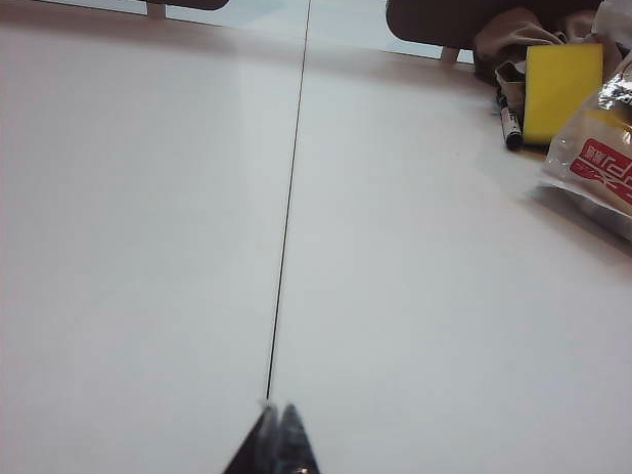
Input: Depth check: which is nearer the camera, the black marker @ 511,125 or the plastic bag @ 606,163?
Output: The plastic bag
Input: Out of the yellow sponge @ 560,88 and the surface at 290,162, which is closer in?
Output: The surface at 290,162
Input: Is the surface at 502,438 nearer to the point the photo was taken from than the surface at 261,125?
Output: Yes
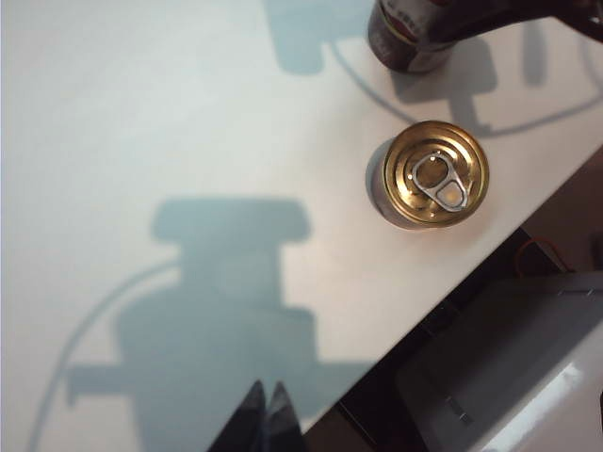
Input: Depth check: which is nearer the camera, the surface at 307,56 or the surface at 260,409?
Output: The surface at 260,409
Input: Out of the surface at 442,215 and the surface at 122,26, which is closer in?
Output: The surface at 442,215
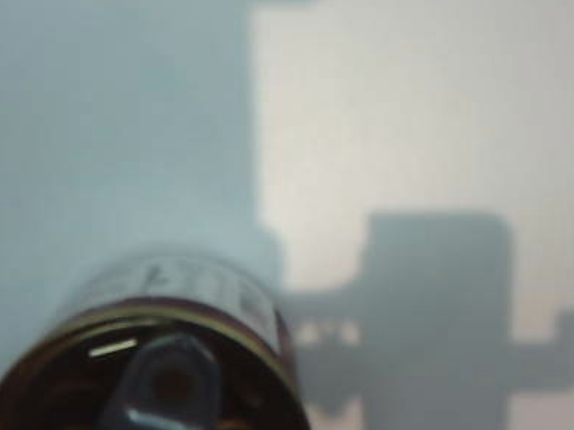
Input: Depth check: which is nearer the camera, the surface at 120,68 or the can @ 147,427?
Output: The can @ 147,427
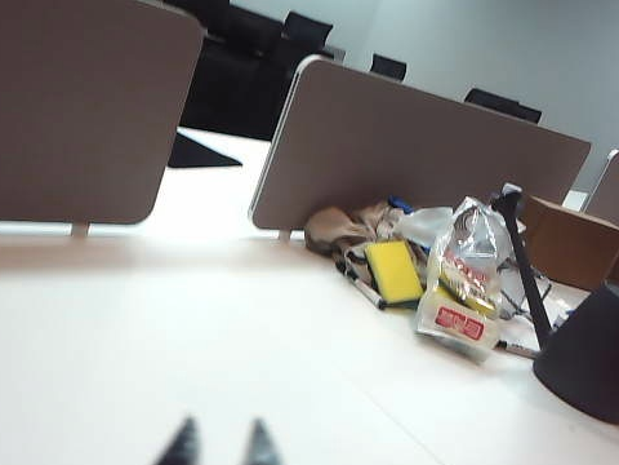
Input: Depth check: which is nearer the camera, the beige divider panel @ 13,89 or the surface at 584,88?
Output: The beige divider panel @ 13,89
